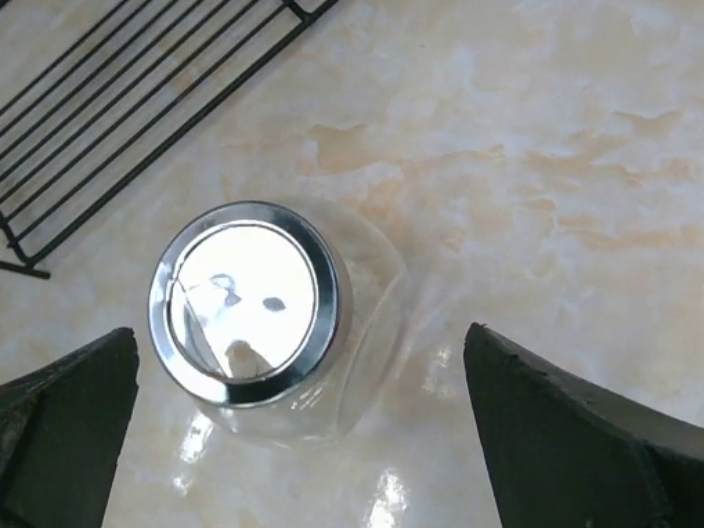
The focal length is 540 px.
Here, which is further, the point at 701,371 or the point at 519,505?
the point at 701,371

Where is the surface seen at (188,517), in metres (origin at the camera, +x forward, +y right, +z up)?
(0.269, -0.083, -0.129)

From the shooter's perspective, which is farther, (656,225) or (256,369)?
(656,225)

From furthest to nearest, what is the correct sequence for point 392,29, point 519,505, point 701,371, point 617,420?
point 392,29 → point 701,371 → point 519,505 → point 617,420

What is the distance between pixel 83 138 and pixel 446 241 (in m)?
0.229

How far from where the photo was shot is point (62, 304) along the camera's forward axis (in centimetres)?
30.7

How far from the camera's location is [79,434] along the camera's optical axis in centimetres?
10.6

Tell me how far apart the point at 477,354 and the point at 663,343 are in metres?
0.146

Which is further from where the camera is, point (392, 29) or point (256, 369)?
point (392, 29)

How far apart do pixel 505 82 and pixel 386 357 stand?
0.152m

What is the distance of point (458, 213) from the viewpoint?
0.272m

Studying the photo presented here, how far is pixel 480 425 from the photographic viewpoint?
0.138m

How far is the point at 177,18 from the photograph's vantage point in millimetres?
325

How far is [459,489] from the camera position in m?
0.248

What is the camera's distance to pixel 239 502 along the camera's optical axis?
266mm

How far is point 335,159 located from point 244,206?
0.392 feet

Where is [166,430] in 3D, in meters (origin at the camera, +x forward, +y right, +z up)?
(0.280, -0.098, -0.088)

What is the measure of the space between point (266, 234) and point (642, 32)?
22.0 centimetres

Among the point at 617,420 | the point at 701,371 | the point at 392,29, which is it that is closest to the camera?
the point at 617,420

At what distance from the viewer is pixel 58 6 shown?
0.350 meters

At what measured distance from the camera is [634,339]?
0.247m

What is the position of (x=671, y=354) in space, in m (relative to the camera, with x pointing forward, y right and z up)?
(0.243, 0.138, -0.039)

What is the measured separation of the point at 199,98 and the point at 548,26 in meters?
0.193
